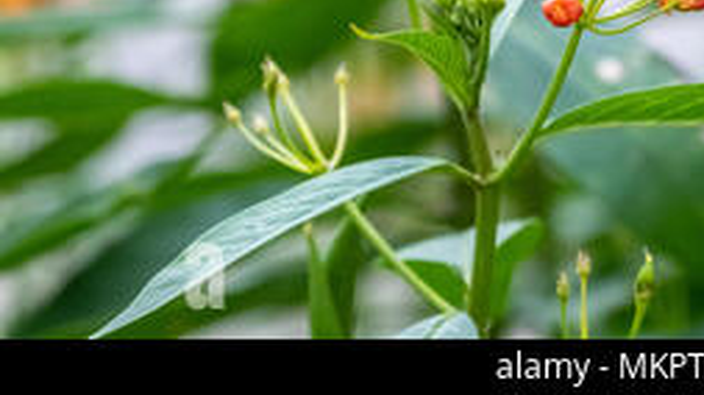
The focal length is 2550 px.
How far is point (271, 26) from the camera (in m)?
0.56
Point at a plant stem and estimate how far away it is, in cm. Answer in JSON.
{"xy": [544, 107], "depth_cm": 38.3}
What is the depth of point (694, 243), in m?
0.48
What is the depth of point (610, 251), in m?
0.60
